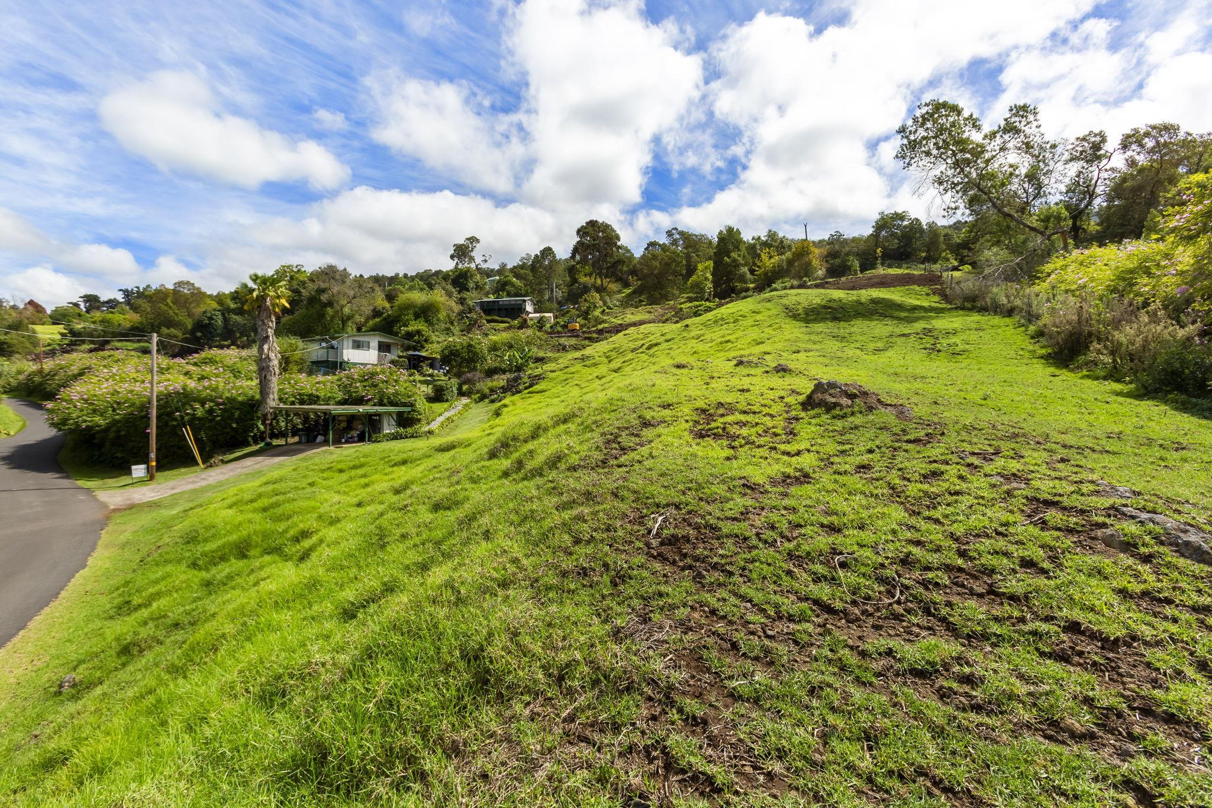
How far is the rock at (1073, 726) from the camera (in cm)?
271.9
